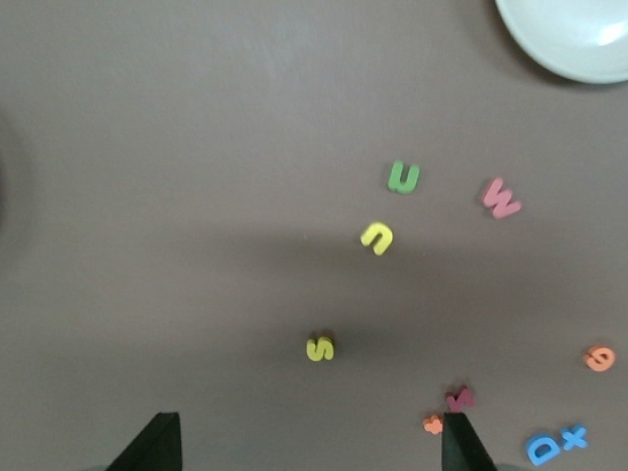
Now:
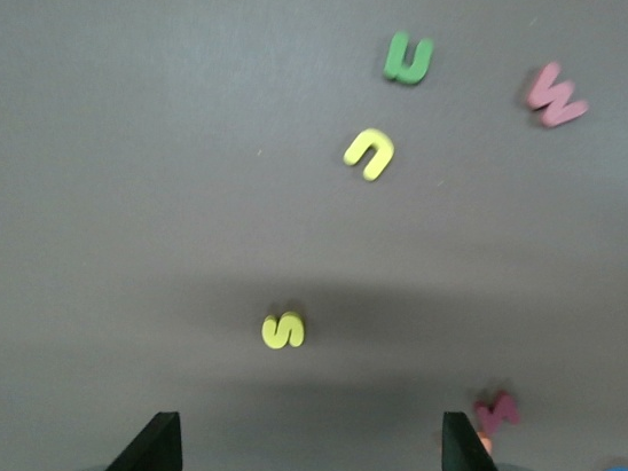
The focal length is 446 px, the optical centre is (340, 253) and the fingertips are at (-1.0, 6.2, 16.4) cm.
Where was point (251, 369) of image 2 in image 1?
[298, 376]
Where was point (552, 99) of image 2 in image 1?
[499, 201]
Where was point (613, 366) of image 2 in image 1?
[538, 368]
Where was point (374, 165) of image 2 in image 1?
[380, 245]
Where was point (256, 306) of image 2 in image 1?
[301, 333]
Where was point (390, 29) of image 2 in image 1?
[390, 156]
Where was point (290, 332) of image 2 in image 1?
[324, 351]
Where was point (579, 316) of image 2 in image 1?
[515, 337]
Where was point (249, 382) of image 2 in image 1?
[297, 382]
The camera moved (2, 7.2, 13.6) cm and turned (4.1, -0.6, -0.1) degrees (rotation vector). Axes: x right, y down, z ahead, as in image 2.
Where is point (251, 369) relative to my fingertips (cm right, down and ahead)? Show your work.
Match in image 1: (298, 376)
Lens distortion: small
Without the rotation = (298, 376) rotated by (-4.1, 0.6, 0.1) degrees = (302, 411)
Shift in x = 302 − 251 = 51 px
Pixels from centre = 302 − 340 = -38 px
Depth = (focal length × move right − pixels from centre × move ahead) ÷ shift = (446 × 2 − (-38) × 13.6) ÷ 51 = (892 − (-516.8)) ÷ 51 = 1408.8 ÷ 51 = 27.6 cm
Right of the camera = (x − centre x) × depth ÷ focal length = (251 − 340) × 27.6 ÷ 446 = -5.5 cm
Down from the camera = (y − centre y) × depth ÷ focal length = (369 − 253) × 27.6 ÷ 446 = 7.2 cm
Offset = (right, down, depth) − fingertips = (-5.5, 7.2, 27.6) − (-1.0, 6.2, 16.4) = (-4.5, 1.0, 11.2) cm
Would the fingertips close on that exact spot? no
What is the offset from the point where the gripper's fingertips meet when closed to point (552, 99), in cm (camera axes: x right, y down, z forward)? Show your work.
Match in image 1: (499, 201)
Lens distortion: small
Without the rotation = (499, 201) rotated by (-4.1, 0.6, 0.1) degrees = (503, 233)
Shift in y = 233 − 99 = 134 px
Pixels from centre = 233 − 253 = -20 px
Depth = (focal length × move down − pixels from centre × move ahead) ÷ shift = (446 × 7.2 − (-20) × 13.6) ÷ 134 = (3211.2 − (-272)) ÷ 134 = 3483.2 ÷ 134 = 26.0 cm
Right of the camera ≈ 12.5 cm
Down from the camera ≈ -9.1 cm
Offset = (right, down, depth) − fingertips = (12.5, -9.1, 26.0) − (-1.0, 6.2, 16.4) = (13.5, -15.3, 9.6) cm
Would the fingertips close on that exact spot? no
